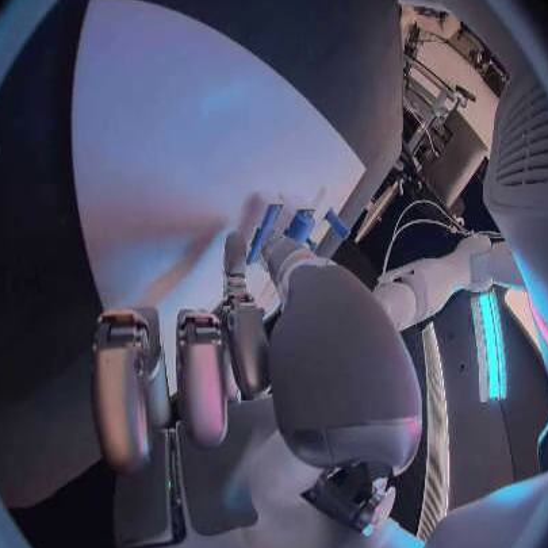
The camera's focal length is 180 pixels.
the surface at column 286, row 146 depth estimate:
120 mm
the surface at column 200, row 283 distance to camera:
146 mm
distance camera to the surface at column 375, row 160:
321 mm
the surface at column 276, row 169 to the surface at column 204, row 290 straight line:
102 mm
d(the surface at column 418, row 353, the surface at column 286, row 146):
3221 mm
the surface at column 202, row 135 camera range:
74 mm
